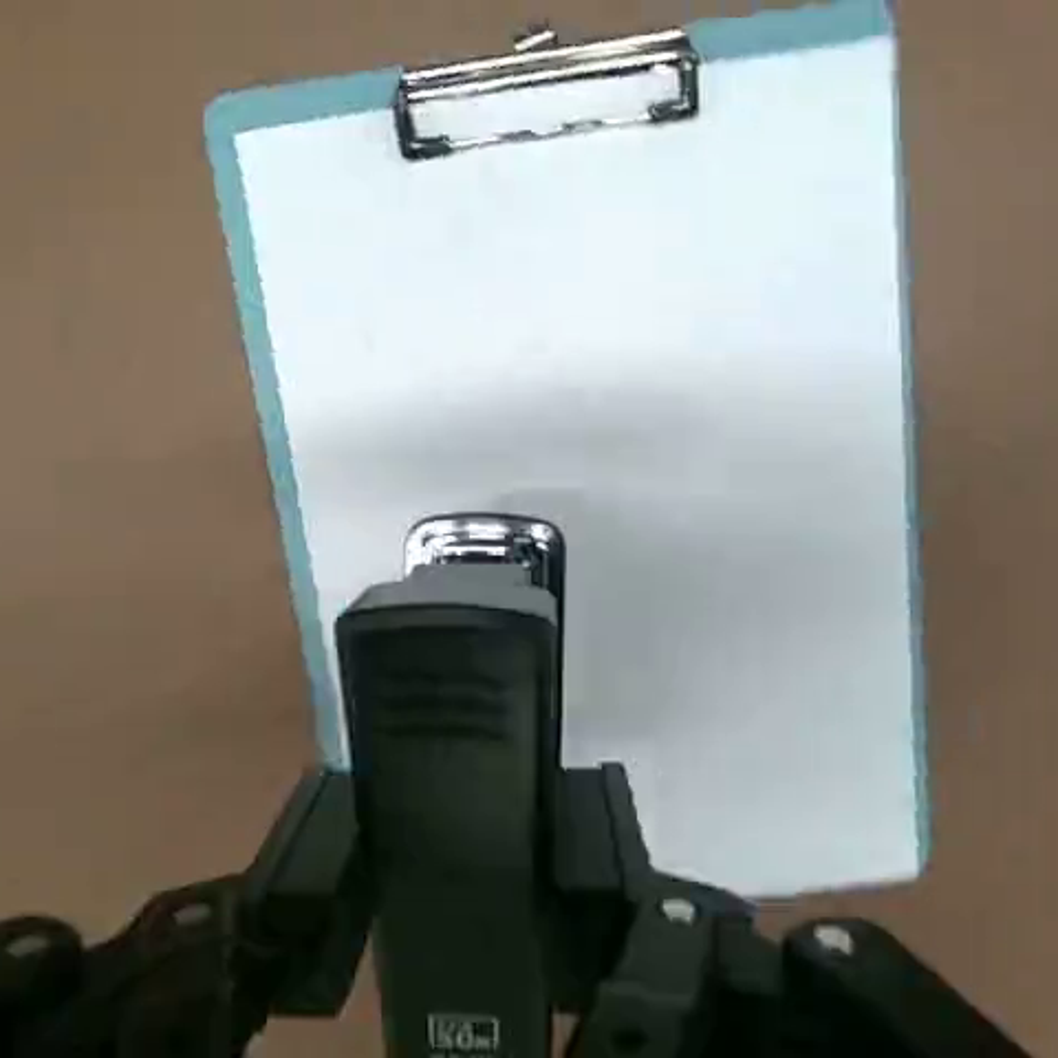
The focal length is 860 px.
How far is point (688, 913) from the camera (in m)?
0.104
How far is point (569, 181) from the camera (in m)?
0.276
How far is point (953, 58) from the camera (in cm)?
26.9
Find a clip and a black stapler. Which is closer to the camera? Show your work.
Clip: at (547, 93), depth: about 27.0 cm
Black stapler: at (448, 761), depth: about 12.2 cm
Depths: 12.2 < 27.0
Answer: black stapler
